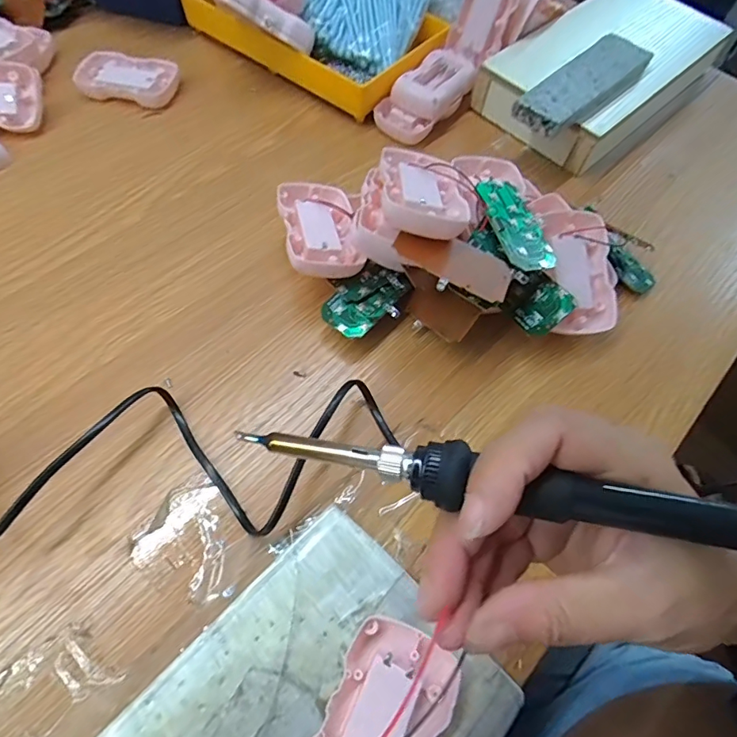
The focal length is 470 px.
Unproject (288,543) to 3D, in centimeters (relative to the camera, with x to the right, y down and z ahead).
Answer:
(-4.6, 10.0, 26.9)

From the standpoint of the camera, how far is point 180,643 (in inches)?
9.56

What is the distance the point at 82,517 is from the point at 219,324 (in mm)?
147

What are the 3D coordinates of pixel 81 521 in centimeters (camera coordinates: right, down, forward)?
(-16.5, 8.7, 27.0)

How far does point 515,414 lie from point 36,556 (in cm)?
30.0

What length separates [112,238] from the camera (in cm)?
36.7

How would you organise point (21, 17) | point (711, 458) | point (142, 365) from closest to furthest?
point (142, 365) < point (21, 17) < point (711, 458)

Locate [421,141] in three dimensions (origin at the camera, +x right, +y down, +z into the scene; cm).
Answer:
(5.0, -21.4, 44.5)

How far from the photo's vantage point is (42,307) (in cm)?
34.1

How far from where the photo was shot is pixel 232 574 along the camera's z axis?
0.261 m

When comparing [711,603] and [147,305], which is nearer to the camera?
[711,603]

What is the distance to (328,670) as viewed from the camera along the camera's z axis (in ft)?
0.784

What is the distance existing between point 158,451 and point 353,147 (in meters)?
0.321

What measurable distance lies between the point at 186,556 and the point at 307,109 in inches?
16.20

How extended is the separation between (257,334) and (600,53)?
1.317ft

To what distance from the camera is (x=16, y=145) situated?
406 millimetres

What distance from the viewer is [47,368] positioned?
1.043ft

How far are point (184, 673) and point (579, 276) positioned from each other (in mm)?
342

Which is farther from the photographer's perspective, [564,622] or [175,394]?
[175,394]

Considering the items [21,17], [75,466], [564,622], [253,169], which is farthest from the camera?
[21,17]

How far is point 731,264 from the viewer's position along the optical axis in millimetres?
401

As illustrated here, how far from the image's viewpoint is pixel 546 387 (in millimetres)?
334

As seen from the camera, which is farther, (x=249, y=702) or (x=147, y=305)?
(x=147, y=305)
